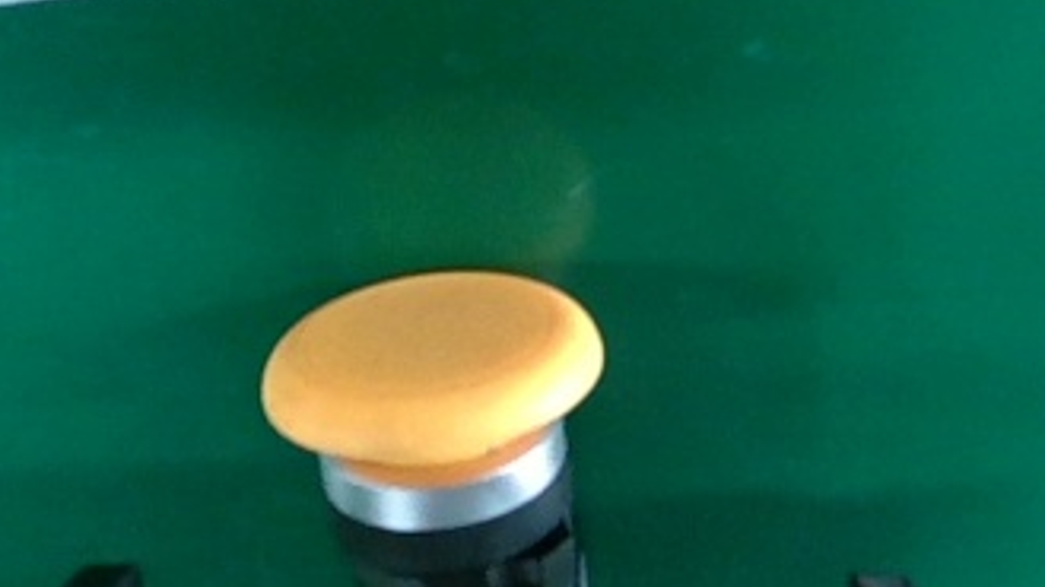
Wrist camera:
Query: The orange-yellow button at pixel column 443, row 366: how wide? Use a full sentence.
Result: The estimated width of the orange-yellow button at pixel column 443, row 366 is 3.8 cm.
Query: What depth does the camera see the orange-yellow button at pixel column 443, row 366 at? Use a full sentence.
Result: The scene depth at the orange-yellow button at pixel column 443, row 366 is 13.9 cm.
